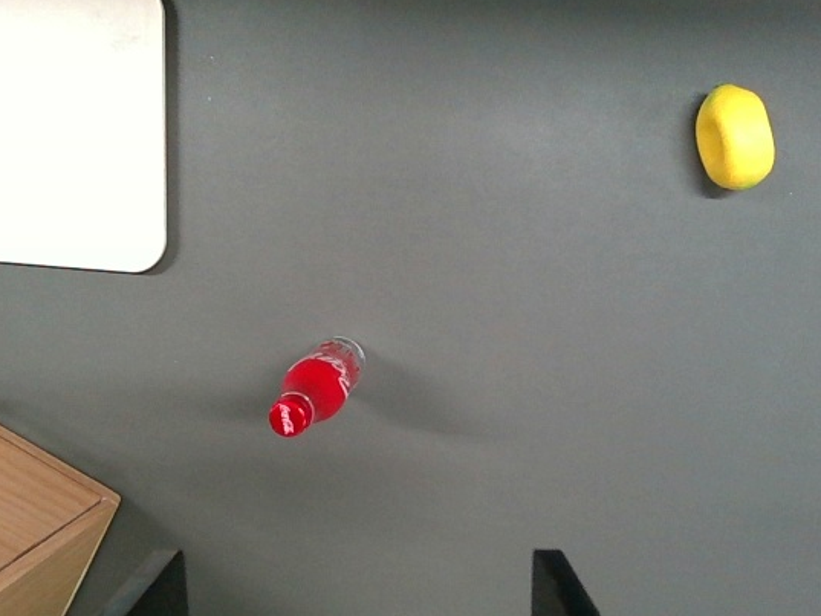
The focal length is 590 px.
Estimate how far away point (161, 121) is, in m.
0.55
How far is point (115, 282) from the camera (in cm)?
59.4
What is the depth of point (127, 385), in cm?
61.6
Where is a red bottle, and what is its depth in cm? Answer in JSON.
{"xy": [315, 389], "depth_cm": 44.3}
